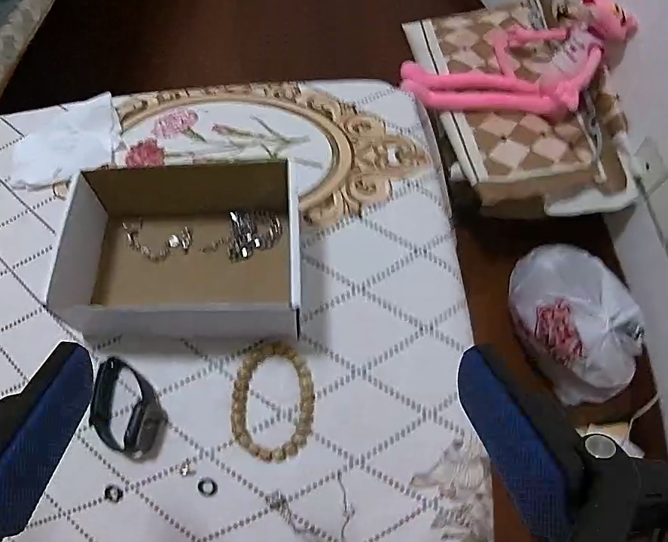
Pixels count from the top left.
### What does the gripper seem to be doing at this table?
It seems to be sorting jewelry and small accessories into or out of an open box.

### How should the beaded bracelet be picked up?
Grip it gently by a few beads, without stretching it.

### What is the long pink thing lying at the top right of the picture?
It is a pink plush toy with long, thin limbs.

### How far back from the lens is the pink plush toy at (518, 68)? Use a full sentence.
The range from the camera to the pink plush toy at (518, 68) is 0.839 meters.

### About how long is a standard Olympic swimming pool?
A standard Olympic swimming pool is 50 meters long.

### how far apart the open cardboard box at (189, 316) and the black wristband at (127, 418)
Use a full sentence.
The open cardboard box at (189, 316) and the black wristband at (127, 418) sit about 0.104 meters from each other.

